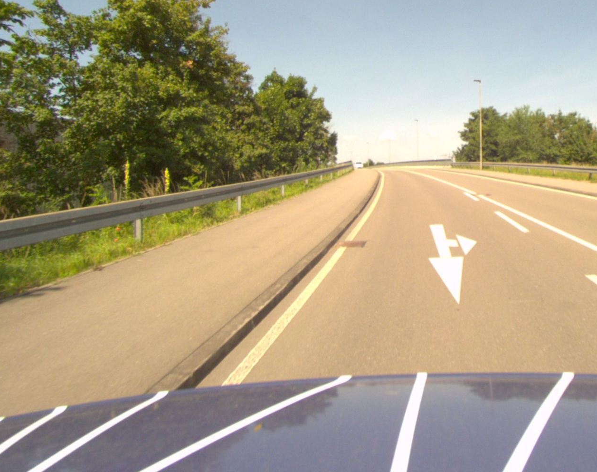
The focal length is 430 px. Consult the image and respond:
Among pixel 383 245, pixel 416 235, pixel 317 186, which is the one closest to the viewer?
pixel 383 245

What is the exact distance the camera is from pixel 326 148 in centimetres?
4824

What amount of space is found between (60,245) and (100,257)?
4.47 ft

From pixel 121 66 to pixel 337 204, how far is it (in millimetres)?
7476

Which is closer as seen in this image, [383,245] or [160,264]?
[160,264]

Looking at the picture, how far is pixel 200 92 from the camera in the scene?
47.1 feet

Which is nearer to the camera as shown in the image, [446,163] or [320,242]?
[320,242]

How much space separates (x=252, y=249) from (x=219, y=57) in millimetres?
8492

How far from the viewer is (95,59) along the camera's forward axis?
14839 mm

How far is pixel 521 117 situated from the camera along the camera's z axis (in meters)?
31.8

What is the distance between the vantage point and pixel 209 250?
806 centimetres

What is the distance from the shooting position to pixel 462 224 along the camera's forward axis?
9.68m

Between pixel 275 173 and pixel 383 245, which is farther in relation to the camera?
pixel 275 173

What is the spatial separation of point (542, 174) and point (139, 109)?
73.4 ft

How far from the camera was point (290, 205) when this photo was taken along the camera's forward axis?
13881 millimetres

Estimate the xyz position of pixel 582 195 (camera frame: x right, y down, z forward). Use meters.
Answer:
(10.04, -1.22, 13.43)

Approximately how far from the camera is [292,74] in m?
39.1

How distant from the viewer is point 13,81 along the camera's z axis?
12685 mm

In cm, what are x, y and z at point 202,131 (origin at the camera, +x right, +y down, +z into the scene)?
(-264, -309, 1365)

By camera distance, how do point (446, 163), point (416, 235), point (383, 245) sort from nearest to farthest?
point (383, 245) < point (416, 235) < point (446, 163)

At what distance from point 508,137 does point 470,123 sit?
18135 millimetres

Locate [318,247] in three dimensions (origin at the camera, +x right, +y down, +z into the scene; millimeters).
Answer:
(421, 193, 7876)

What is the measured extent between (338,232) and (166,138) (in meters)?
6.65
